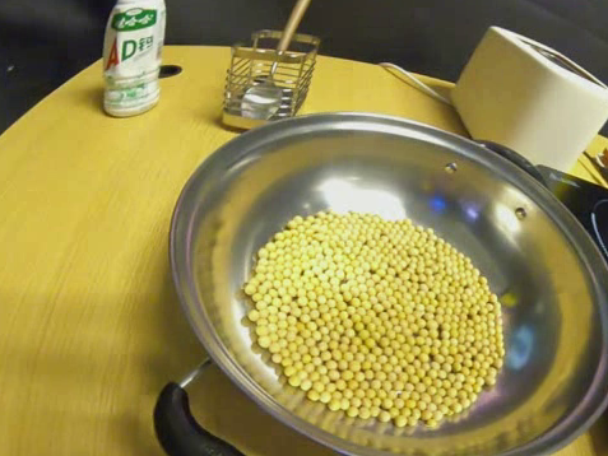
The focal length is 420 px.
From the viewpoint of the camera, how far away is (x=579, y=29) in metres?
0.633

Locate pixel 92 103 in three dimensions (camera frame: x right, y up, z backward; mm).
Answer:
(-270, 188, -444)

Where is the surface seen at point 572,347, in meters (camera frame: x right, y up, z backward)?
(0.164, -0.078, -0.200)

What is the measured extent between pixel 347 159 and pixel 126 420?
24.2 cm

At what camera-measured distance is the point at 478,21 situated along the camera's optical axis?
659mm

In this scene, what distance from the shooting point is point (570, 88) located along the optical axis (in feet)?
1.134

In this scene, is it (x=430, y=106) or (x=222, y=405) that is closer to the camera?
(x=222, y=405)

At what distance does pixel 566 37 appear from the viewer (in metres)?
0.654

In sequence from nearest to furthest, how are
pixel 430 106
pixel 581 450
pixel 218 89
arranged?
1. pixel 581 450
2. pixel 218 89
3. pixel 430 106

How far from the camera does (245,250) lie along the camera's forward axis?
0.817ft

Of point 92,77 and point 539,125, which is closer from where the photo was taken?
point 539,125

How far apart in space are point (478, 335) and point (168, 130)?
367 millimetres

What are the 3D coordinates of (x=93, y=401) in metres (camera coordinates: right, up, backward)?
(-0.125, -0.100, -0.190)

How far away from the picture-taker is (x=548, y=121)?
15.19 inches

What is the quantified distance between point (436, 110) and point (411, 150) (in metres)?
0.330

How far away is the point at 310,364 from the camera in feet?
0.668

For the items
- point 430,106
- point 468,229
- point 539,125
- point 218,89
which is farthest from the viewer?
point 430,106

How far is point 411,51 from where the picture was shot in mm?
724

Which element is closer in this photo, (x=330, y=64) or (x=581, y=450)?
(x=581, y=450)

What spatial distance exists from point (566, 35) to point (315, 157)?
0.762 m

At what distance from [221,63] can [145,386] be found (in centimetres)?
53.9

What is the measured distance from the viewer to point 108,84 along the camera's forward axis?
0.392m

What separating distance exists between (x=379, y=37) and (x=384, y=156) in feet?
1.793
